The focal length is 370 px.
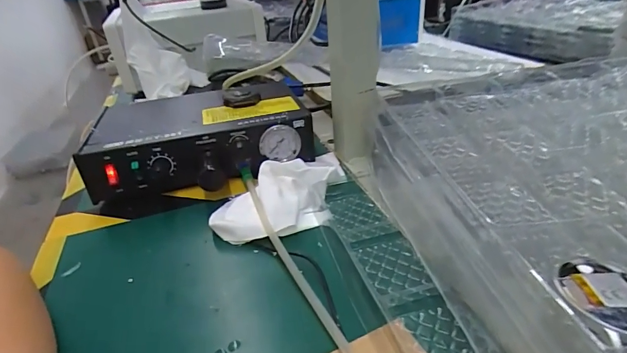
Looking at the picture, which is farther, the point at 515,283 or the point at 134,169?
the point at 134,169

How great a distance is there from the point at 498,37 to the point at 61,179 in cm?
234.8

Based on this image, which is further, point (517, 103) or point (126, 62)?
point (126, 62)

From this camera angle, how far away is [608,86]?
37.6 cm

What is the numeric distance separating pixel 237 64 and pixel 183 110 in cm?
12.3

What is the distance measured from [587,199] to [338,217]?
0.184 m

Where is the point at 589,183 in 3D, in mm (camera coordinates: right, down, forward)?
(185, 5, 250)

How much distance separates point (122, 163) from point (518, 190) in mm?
346

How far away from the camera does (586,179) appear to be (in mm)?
253

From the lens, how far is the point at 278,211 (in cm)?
32.1

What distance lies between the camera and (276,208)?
1.060 ft

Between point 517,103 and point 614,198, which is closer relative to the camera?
point 614,198

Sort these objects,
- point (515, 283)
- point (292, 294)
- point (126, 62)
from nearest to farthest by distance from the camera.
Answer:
point (515, 283), point (292, 294), point (126, 62)

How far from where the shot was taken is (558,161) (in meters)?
0.272

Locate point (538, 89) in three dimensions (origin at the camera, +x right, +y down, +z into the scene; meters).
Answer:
(0.232, -0.090, 0.382)

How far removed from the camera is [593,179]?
9.92 inches

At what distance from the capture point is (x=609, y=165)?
0.266m

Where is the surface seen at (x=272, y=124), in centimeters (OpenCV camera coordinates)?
(-4.3, -5.5, 39.3)

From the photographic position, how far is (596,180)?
0.824 feet

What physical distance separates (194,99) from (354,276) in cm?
33.7

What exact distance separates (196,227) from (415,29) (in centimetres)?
71.3

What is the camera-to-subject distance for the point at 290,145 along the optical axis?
0.411 metres

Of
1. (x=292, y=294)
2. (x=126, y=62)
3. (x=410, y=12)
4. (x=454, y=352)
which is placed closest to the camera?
(x=454, y=352)
